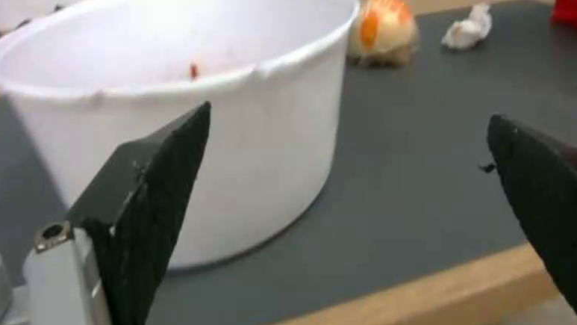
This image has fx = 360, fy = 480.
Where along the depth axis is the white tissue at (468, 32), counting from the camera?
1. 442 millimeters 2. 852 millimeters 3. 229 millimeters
1

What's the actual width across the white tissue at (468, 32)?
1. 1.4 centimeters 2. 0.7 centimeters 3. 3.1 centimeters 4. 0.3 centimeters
3

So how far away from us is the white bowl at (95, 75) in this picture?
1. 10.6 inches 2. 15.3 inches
1

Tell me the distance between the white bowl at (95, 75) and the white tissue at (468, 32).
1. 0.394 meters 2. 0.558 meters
1

